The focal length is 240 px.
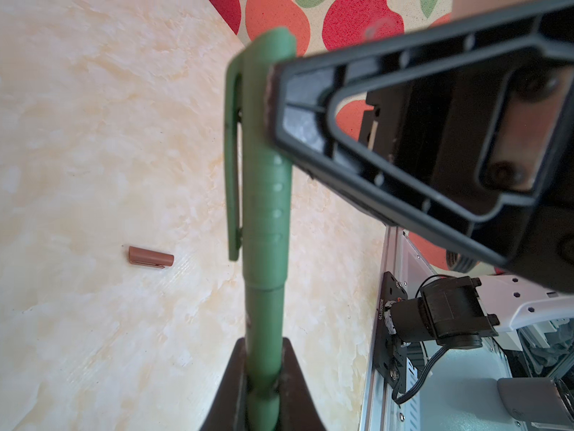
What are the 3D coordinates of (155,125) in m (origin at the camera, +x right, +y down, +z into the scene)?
(-0.173, -0.112, 0.299)

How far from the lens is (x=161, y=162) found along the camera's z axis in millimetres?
281

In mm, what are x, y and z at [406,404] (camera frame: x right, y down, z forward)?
(186, 279, 408)

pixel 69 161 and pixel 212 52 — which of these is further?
pixel 212 52

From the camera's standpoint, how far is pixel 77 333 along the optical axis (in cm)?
17.1

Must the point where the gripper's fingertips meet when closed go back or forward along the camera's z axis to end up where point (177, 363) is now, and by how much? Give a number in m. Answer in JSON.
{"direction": "forward", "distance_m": 0.115}

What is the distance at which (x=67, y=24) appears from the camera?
0.882ft

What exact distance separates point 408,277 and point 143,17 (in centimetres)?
72.4

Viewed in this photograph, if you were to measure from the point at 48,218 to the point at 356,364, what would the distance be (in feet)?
1.334

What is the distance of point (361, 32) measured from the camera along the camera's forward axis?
527 mm

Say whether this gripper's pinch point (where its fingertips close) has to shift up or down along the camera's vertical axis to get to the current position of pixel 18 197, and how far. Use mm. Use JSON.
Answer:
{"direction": "up", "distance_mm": 63}

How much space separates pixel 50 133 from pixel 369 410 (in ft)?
1.614

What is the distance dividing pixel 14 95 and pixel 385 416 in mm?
574

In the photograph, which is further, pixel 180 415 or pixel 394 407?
pixel 394 407

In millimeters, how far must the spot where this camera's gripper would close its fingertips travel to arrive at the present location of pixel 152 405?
165

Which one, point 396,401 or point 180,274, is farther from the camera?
point 396,401

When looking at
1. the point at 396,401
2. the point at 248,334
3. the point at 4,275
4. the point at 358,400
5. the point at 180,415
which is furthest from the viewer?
the point at 396,401

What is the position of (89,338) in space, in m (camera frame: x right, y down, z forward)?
(-0.156, 0.090, 0.175)

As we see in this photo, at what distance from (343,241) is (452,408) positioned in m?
0.356

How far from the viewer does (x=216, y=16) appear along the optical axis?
53.0cm

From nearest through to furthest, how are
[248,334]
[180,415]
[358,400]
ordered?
1. [248,334]
2. [180,415]
3. [358,400]

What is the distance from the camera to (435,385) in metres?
0.494

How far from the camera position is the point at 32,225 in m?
0.176

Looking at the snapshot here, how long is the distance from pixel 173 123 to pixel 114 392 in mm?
288

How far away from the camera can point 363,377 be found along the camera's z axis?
36.7 cm

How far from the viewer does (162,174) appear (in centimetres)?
27.6

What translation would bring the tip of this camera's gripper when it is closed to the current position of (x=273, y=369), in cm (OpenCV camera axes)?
(0.6, -0.7, -2.5)
